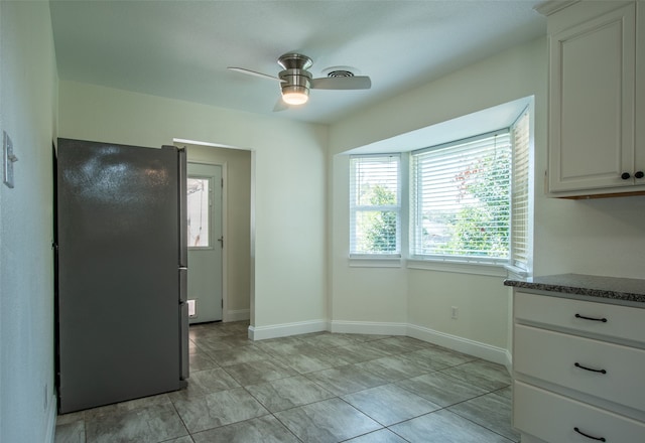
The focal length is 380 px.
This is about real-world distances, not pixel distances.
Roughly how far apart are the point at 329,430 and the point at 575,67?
243 centimetres

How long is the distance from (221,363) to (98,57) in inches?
104

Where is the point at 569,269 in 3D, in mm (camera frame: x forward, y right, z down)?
(2305, 1495, 289)

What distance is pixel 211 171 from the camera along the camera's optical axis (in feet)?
16.2

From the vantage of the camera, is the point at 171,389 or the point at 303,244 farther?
the point at 303,244

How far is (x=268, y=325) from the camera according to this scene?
4.20 meters

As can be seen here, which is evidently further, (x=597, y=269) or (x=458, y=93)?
(x=458, y=93)

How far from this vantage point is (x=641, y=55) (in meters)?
1.77

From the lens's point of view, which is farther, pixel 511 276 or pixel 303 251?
pixel 303 251

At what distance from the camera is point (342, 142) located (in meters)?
4.39

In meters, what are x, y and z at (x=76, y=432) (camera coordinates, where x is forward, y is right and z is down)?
(2.24, -1.45, 1.24)

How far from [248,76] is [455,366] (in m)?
2.98

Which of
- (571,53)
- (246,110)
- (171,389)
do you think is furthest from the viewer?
(246,110)

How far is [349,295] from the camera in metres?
4.42

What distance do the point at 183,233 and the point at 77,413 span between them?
1.35 metres

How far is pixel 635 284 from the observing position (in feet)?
6.10

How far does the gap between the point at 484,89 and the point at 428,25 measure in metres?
0.78

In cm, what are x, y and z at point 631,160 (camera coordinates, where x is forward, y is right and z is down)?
(182, 147, -29)

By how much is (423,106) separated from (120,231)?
263 centimetres

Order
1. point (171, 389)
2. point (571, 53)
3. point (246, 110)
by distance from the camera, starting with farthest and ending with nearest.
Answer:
point (246, 110) > point (171, 389) > point (571, 53)

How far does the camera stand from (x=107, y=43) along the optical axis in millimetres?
2586

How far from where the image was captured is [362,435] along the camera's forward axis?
219 cm

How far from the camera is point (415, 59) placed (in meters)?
2.82
